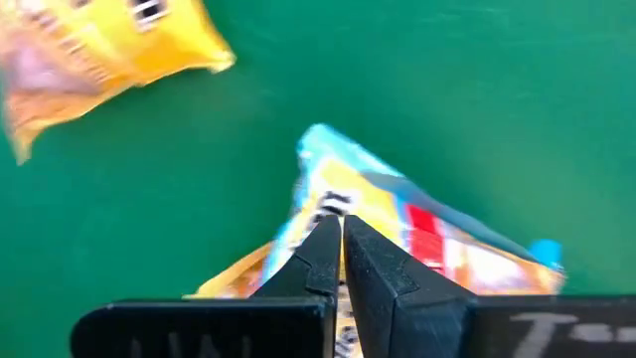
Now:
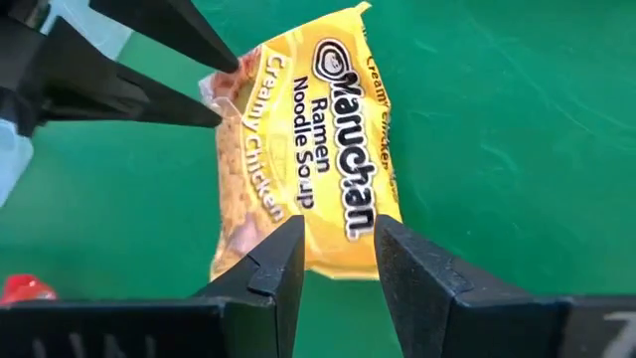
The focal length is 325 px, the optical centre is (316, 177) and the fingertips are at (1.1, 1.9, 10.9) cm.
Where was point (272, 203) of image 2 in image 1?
[35, 10]
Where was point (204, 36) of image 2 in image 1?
out of view
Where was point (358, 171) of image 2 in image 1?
out of view
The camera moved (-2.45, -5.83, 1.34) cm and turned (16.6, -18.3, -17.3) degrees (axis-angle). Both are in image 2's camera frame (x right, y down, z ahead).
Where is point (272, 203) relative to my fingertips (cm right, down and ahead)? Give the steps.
Same point in image 1: (35, 10)
Lens distortion: small
With the camera's turn undone = (35, 10) rotated by (-16.6, 18.3, 17.3) degrees = (230, 90)
Shift in y = 90 - 203 = -113 px
Pixels from centre = 90 - 177 = -87 px
Depth = (focal length · move down - pixels from centre · move ahead) / shift = (325 · (-5.83) - (-87) · 1.34) / (-113) = (-1894.75 - (-116.58)) / (-113) = -1778.17 / (-113) = 15.7 cm
Right of the camera = (x - centre x) · depth / focal length = (272 - 316) · 15.7 / 325 = -2.1 cm
Down from the camera = (y - centre y) · depth / focal length = (203 - 177) · 15.7 / 325 = 1.3 cm
Offset = (right, down, depth) - fingertips = (-2.1, 1.3, 15.7) - (1.1, 1.9, 10.9) = (-3.2, -0.6, 4.8) cm
If I closed now, would that point be between the fingertips? no
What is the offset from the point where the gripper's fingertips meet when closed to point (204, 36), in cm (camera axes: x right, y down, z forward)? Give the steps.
Same point in image 1: out of view, so can't triangulate
Estimated depth ≈ 15.9 cm
Right of the camera = (x - centre x) · depth / focal length = (204 - 316) · 15.9 / 325 = -5.5 cm
Down from the camera = (y - centre y) · depth / focal length = (36 - 177) · 15.9 / 325 = -6.9 cm
Offset = (right, down, depth) - fingertips = (-5.5, -6.9, 15.9) - (1.1, 1.9, 10.9) = (-6.6, -8.8, 5.0) cm
If I closed now, would that point be between the fingertips? no
